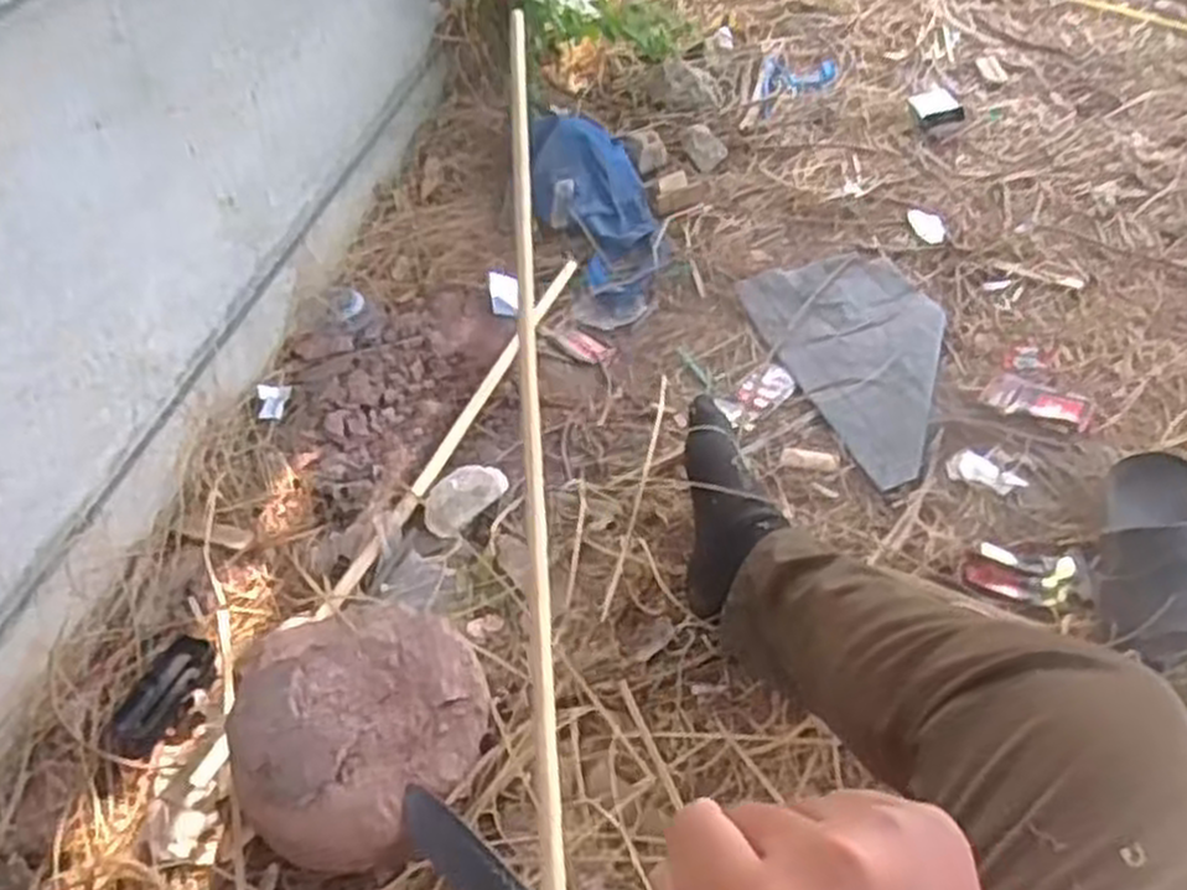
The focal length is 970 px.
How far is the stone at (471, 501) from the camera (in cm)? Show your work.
Edge pixels: (428, 531), (498, 468)
Real span ~ 10.3 cm
Apparent span = sqrt((498 - 428)**2 + (531 - 468)**2) = 94 px
Depth = focal length * real span / apparent span = 970 * 10.3 / 94 = 106.3 cm
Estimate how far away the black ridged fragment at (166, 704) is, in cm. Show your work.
Edge pixels: (208, 641), (112, 753)
Real span ~ 14.3 cm
Apparent span = sqrt((208 - 112)**2 + (753 - 641)**2) = 148 px
Depth = focal length * real span / apparent span = 970 * 14.3 / 148 = 93.7 cm
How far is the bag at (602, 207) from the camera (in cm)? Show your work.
Edge pixels: (554, 110), (637, 321)
Real span ~ 32.5 cm
Apparent span = sqrt((637 - 554)**2 + (321 - 110)**2) = 227 px
Depth = focal length * real span / apparent span = 970 * 32.5 / 227 = 138.9 cm
